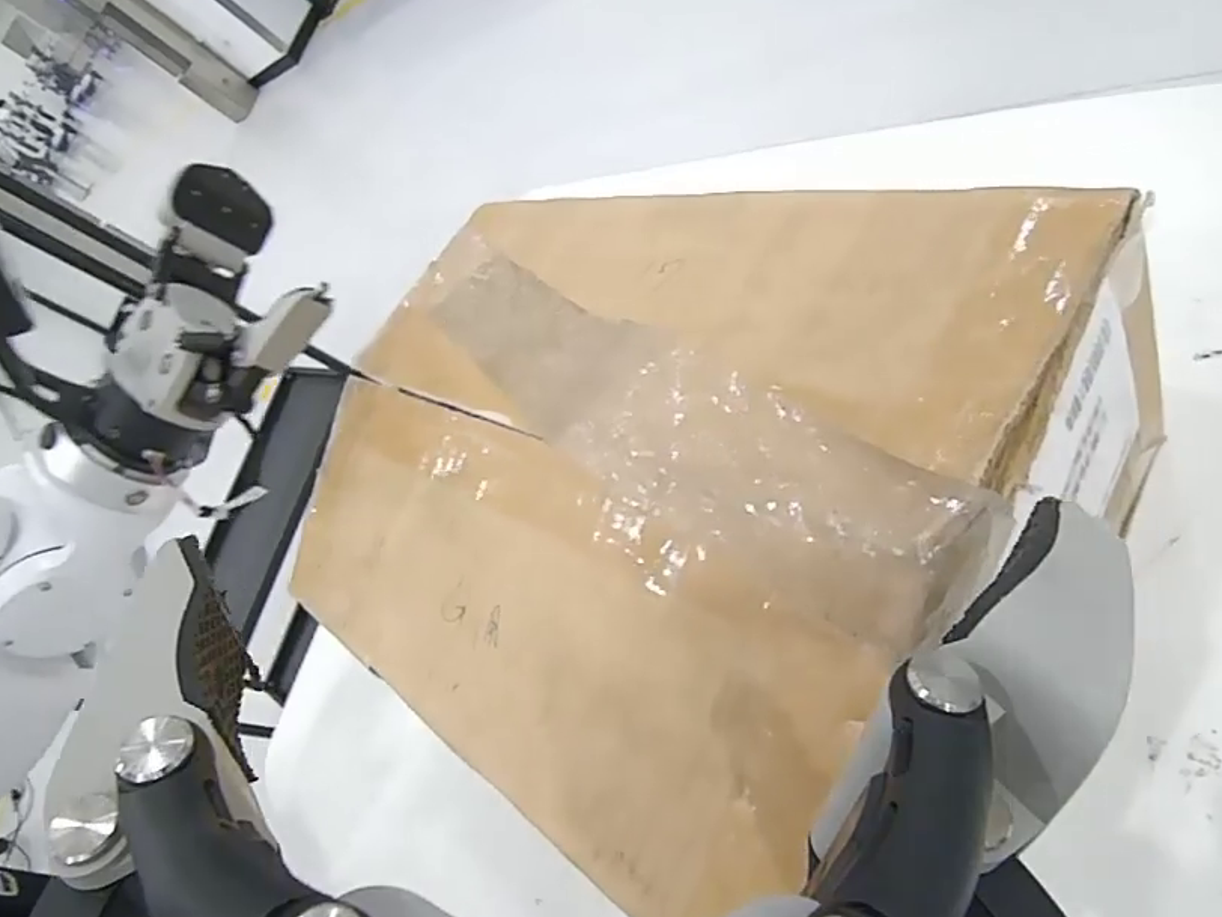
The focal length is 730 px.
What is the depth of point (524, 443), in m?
0.30
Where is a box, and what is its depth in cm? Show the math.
Location: (653, 479)
Edges: (458, 752), (957, 191)
Size in pixels = √((957 − 458)² + (752 − 191)²) = 751 px
True size ≈ 25.8 cm
Depth = focal length × true size / size in pixels = 730 × 25.8 / 751 = 25.1 cm
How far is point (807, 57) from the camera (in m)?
1.47
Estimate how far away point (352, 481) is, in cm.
38.0
